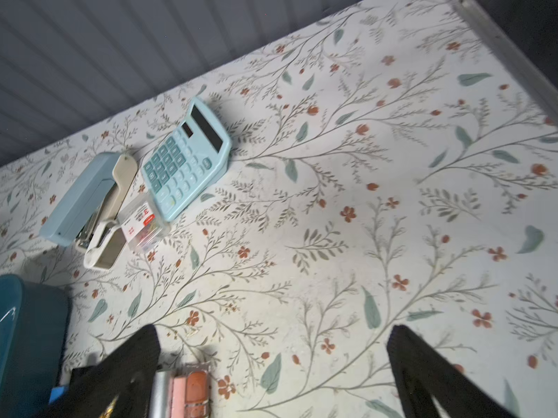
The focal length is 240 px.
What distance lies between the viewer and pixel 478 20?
0.301 metres

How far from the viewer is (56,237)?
1.000 ft

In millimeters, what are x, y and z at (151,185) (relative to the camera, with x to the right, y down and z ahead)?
(-190, -33, 350)

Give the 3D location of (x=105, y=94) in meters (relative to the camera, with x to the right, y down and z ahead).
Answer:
(-0.331, -0.203, 0.443)

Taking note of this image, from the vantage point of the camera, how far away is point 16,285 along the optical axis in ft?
0.939

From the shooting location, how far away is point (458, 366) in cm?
19.5

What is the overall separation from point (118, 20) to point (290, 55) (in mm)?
262

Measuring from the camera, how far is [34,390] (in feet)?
0.882

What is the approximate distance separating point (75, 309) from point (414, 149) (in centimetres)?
48.3

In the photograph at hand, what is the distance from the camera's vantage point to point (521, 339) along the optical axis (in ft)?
0.622

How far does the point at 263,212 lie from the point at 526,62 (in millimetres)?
344

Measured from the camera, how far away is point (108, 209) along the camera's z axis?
0.362 m

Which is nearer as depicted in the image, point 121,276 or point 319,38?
point 121,276

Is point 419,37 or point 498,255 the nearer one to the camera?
point 498,255

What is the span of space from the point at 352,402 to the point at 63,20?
0.572 meters

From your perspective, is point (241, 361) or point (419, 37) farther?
point (419, 37)

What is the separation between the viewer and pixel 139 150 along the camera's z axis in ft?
1.344

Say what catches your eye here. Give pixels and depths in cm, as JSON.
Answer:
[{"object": "lipsticks", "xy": [184, 393], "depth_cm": 23.6}]
